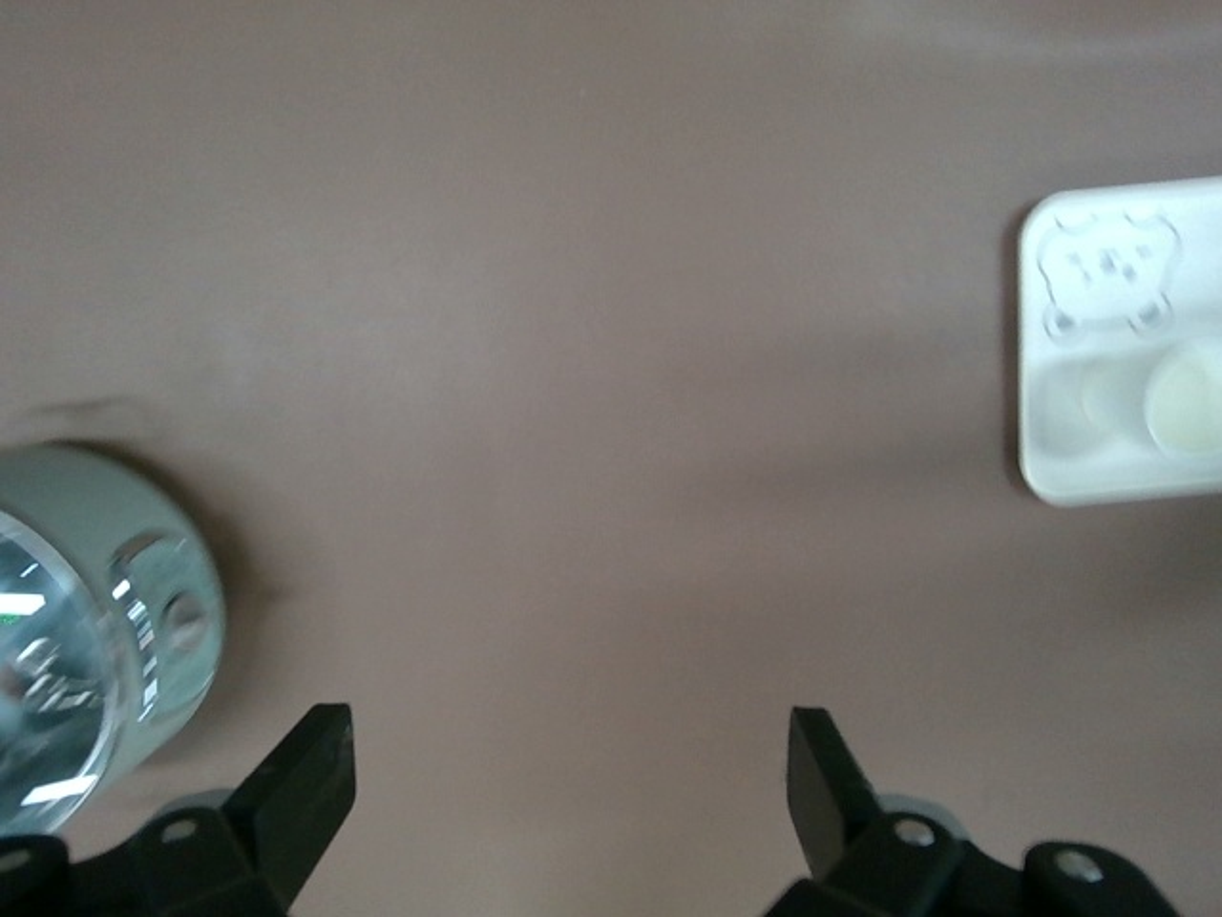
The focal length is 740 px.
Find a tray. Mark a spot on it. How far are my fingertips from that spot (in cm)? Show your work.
Where the fingertips would meet: at (570, 746), depth ≈ 16.4 cm
Tray: at (1125, 344), depth ≈ 54.2 cm
Forward = object depth − fingertip depth = 54.2 − 16.4 = 37.8 cm
Right of the fingertips ≈ 38.6 cm
Down from the fingertips ≈ -15.2 cm
Straight-line distance = √(forward² + right² + down²) = √(37.8² + 38.6² + (-15.2)²) = 56.1 cm
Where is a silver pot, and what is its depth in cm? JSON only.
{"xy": [96, 614], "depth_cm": 42.8}
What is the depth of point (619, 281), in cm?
53.2
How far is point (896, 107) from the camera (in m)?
0.516
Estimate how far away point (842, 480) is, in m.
0.558
